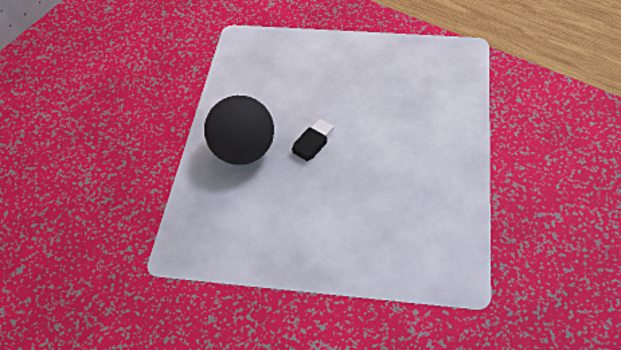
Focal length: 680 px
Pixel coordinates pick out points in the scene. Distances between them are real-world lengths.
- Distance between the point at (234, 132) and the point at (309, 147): 3 inches
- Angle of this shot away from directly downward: 34°
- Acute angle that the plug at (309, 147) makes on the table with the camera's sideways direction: 53°
